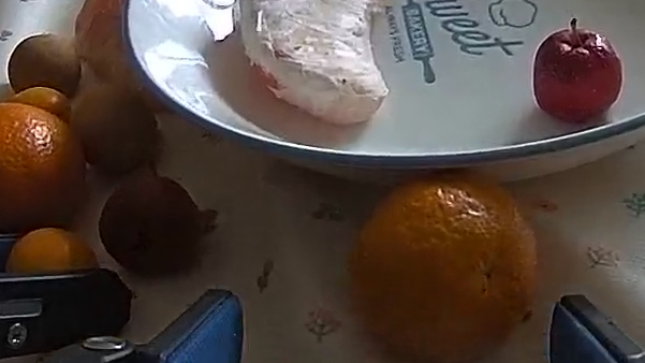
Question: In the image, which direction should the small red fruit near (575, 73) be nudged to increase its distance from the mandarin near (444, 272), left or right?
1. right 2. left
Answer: 1

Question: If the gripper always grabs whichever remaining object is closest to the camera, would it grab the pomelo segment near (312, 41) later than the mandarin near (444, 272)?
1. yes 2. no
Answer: 1

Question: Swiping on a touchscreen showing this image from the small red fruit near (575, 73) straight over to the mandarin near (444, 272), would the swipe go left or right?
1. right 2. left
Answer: 2

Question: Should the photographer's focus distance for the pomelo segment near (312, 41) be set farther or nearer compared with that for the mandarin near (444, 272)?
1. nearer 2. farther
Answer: 2

